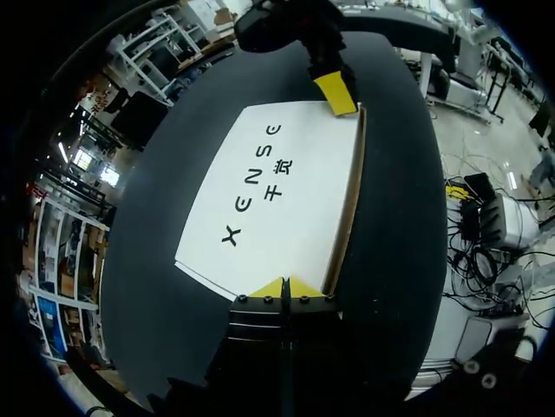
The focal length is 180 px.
Prompt: Give me the direct distance from the box @ (278,190) to the spot at pixel (281,68).
Response: 35.3 centimeters

Prompt: Identify the one closer to the camera: the spot at pixel (422,209) or the spot at pixel (281,68).
Response: the spot at pixel (422,209)

Prompt: How far from the spot at pixel (246,62) is the spot at pixel (336,132)?
Response: 49.7 centimeters

Prompt: From this vantage point, how far off is the spot at pixel (390,91)?
Response: 19.4 centimeters

